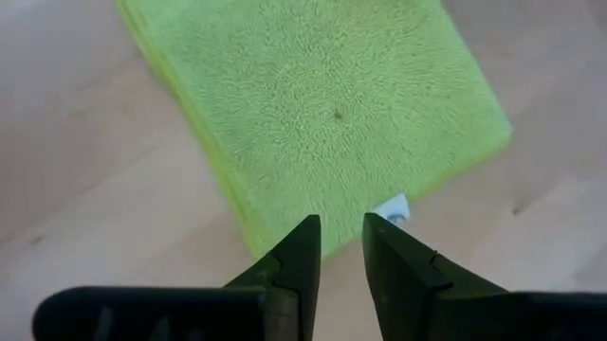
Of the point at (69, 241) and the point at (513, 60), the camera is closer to the point at (69, 241).
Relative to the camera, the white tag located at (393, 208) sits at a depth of 16.5 centimeters.
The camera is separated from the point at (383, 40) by 16.9 centimeters.
